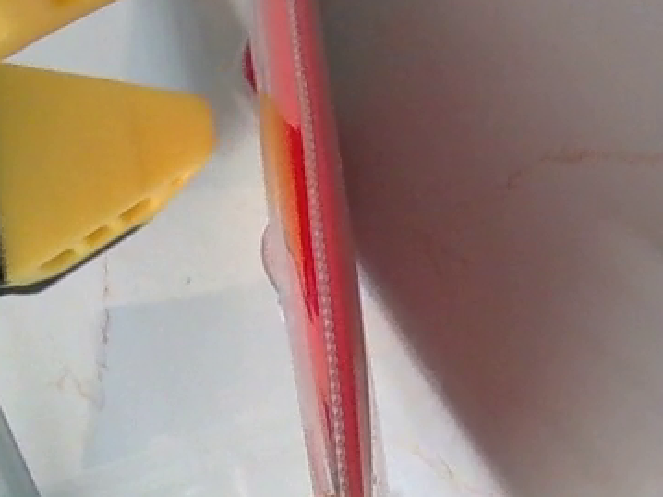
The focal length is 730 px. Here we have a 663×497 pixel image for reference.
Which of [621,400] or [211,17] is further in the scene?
[211,17]

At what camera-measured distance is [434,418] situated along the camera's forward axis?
15.5cm

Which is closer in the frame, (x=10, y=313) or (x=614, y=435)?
(x=614, y=435)

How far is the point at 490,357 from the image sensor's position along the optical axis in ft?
0.460

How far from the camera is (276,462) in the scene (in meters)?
0.212

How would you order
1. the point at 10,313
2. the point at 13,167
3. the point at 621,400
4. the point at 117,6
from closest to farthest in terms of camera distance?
the point at 621,400 < the point at 13,167 < the point at 117,6 < the point at 10,313

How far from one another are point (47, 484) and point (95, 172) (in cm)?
33.4

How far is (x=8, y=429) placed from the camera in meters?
0.513

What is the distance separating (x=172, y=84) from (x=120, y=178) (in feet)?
0.195

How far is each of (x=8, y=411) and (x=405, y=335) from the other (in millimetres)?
426

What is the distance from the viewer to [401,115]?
15.1 cm

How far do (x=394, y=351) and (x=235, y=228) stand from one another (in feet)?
0.233

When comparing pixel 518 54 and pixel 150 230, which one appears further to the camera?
pixel 150 230

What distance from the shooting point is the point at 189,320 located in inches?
9.62

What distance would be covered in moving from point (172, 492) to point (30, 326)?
0.178 meters

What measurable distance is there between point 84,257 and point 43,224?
0.014 meters

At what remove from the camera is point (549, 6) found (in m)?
0.120

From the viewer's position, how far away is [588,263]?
0.393ft

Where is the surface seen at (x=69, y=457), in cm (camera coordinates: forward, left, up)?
(39.4, 14.3, -11.4)

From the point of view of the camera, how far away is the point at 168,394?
0.268 metres

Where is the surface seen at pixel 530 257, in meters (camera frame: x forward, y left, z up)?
(0.129, -0.036, -0.002)

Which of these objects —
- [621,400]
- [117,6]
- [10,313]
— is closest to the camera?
[621,400]

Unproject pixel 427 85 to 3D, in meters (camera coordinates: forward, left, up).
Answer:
(0.144, -0.019, 0.032)
